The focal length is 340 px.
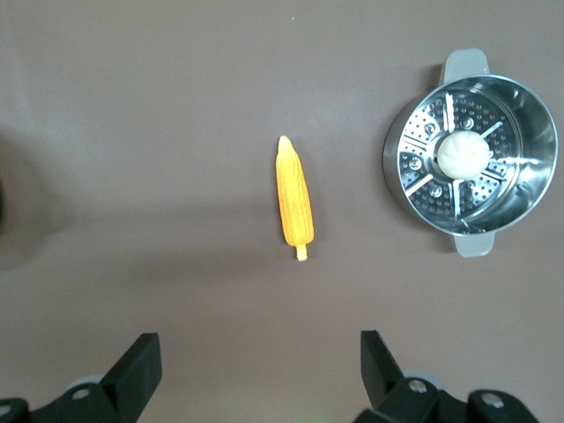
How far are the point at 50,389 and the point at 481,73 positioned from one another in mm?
918

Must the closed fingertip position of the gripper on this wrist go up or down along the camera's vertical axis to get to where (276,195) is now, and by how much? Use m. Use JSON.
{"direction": "up", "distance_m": 0.090}

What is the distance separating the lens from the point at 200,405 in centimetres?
65.0

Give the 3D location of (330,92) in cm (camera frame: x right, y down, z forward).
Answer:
(7.4, -19.6, 55.3)

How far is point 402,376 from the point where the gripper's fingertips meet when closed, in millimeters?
70

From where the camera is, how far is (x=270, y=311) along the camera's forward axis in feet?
2.025

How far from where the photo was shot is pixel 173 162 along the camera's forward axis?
1.881ft

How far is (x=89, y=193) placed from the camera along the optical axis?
583mm

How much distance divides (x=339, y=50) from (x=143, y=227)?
1.451 feet

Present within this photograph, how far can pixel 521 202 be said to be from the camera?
53.2cm

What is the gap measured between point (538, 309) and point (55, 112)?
0.912m

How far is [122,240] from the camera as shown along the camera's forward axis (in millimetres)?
596

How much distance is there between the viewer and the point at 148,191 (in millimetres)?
582

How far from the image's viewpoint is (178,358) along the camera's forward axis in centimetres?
63.3

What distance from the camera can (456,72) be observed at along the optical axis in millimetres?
486

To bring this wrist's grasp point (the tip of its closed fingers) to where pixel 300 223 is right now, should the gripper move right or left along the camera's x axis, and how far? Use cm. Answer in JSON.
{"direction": "right", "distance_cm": 3.6}

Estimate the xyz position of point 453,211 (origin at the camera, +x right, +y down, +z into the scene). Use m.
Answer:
(0.291, -0.003, 0.584)

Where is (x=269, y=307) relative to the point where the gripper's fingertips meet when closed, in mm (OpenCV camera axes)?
(-16, 110, 452)

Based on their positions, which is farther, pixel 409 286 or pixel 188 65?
pixel 409 286

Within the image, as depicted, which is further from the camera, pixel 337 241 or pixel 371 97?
pixel 337 241

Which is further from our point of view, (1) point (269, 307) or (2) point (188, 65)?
(1) point (269, 307)

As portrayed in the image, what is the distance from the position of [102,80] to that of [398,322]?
65.8 centimetres

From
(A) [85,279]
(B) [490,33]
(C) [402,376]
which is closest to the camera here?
(C) [402,376]

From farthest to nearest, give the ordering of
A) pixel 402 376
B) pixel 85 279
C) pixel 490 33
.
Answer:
pixel 85 279 → pixel 490 33 → pixel 402 376

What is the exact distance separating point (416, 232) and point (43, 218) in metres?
0.651

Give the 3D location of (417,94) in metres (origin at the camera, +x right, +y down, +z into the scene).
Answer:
(0.217, -0.193, 0.553)

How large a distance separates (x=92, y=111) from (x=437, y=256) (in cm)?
63.9
